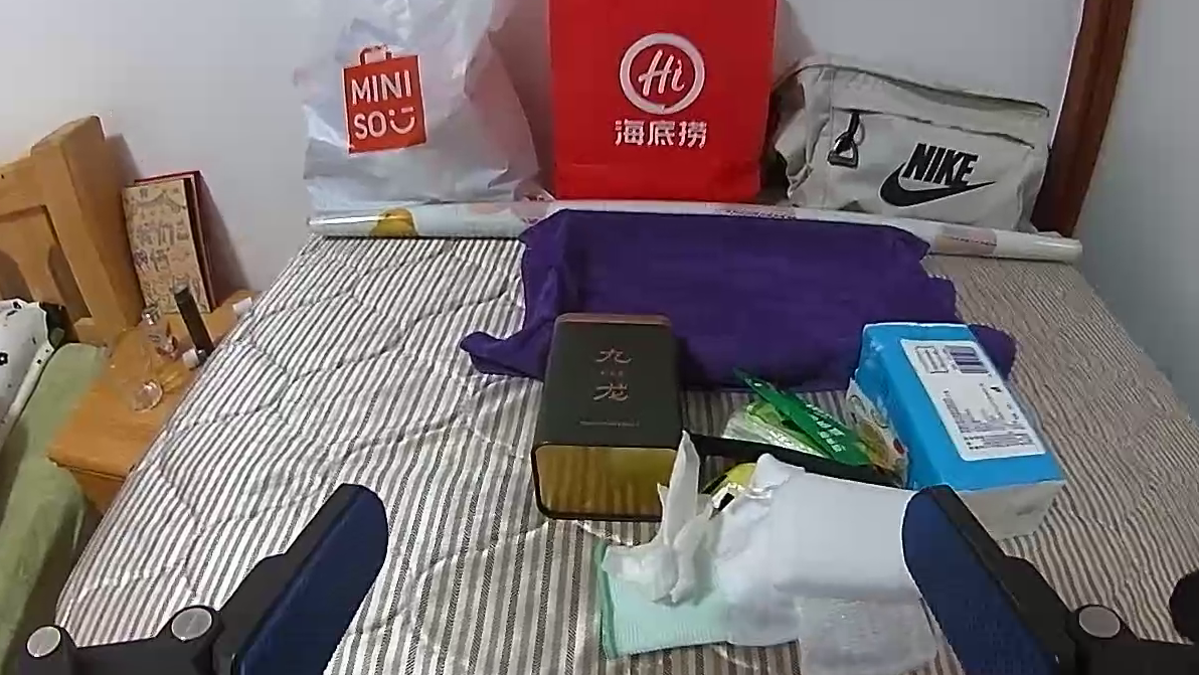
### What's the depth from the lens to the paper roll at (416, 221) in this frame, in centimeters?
I'd say 59.2 cm.

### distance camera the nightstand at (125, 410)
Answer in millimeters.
Depth: 599 mm.

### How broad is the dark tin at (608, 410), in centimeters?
About 7.8 cm.

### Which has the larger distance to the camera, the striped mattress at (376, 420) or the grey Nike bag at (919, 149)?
It's the grey Nike bag.

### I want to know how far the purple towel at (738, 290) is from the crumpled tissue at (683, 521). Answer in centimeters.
Around 29.1 cm.

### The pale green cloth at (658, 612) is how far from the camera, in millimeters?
Its depth is about 266 mm.

